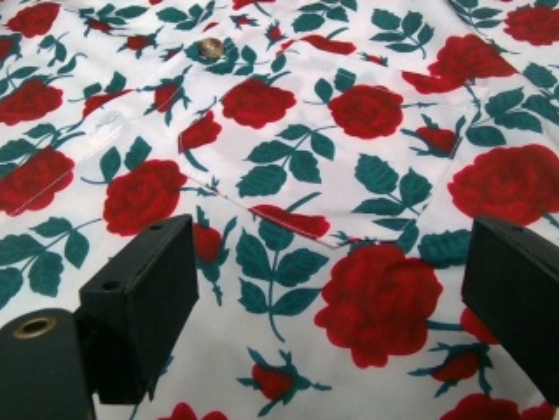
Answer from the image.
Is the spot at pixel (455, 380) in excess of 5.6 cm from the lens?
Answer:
yes
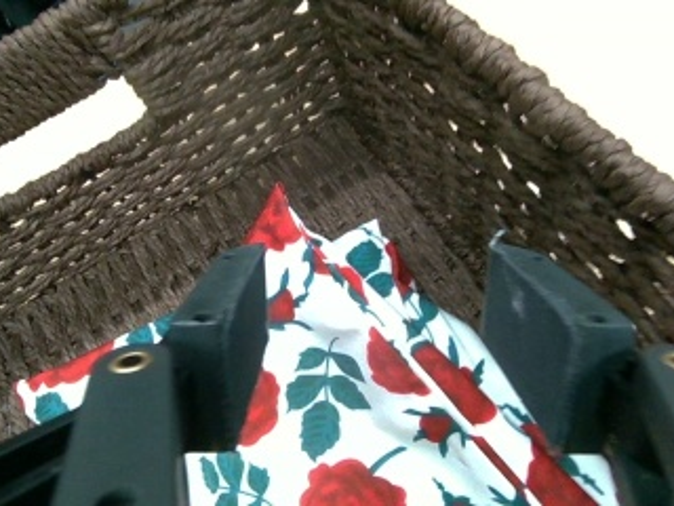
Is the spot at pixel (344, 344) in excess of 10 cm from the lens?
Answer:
yes
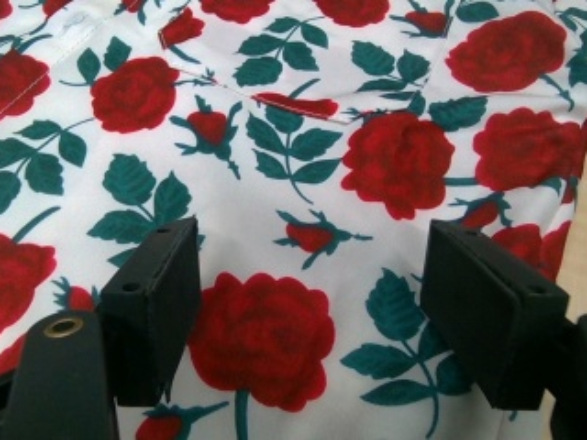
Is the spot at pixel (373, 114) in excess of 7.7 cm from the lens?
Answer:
yes
